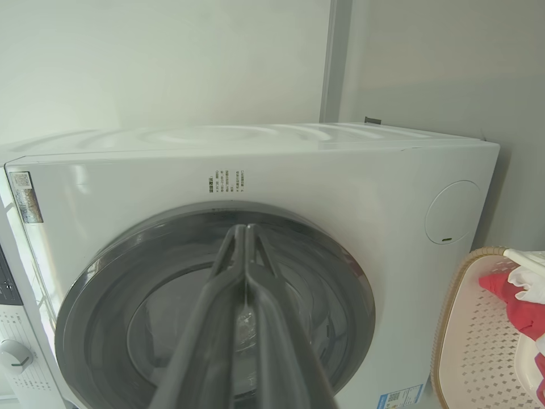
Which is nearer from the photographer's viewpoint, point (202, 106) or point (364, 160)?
point (364, 160)

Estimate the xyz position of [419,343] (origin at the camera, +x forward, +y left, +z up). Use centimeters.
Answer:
(55.5, -29.8, -28.2)

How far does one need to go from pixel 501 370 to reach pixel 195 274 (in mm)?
512

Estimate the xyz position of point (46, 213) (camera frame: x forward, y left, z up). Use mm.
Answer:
(347, 297, -11)

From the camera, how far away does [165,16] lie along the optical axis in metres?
0.818

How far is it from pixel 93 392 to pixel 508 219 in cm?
73.1

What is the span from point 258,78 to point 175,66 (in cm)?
25.9

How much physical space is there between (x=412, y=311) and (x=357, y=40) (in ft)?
2.655

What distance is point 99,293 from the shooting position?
36.1cm

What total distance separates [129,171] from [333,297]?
353 mm

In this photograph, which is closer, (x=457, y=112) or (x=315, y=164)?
(x=315, y=164)

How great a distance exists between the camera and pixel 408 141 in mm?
462

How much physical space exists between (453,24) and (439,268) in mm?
465

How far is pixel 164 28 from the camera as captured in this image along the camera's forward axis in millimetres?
828

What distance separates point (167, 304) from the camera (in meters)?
0.432

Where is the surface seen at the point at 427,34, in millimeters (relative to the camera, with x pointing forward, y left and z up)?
(626, -329, 360)

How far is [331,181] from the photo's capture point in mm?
408

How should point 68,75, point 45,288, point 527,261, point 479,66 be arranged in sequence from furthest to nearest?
1. point 68,75
2. point 479,66
3. point 45,288
4. point 527,261

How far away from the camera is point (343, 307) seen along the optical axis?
17.60 inches

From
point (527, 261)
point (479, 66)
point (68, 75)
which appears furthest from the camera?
point (68, 75)

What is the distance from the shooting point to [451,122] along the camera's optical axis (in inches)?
22.58

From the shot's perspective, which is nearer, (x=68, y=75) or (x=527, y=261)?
(x=527, y=261)

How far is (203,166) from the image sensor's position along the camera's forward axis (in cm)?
36.9
